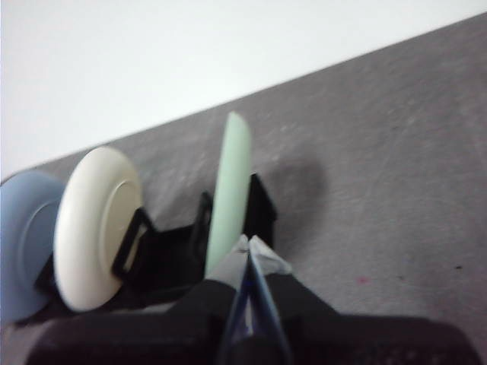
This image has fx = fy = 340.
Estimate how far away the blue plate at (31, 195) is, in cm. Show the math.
Actual span ≈ 18.8 cm
Edges: (31, 171), (31, 314)
Span in pixels = 314 - 171 = 143 px
Distance from the camera = focal length * actual span / span in pixels = 340 * 18.8 / 143 = 44.7 cm
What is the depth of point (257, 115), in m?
0.695
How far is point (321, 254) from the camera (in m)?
0.396
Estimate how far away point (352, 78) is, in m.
0.657
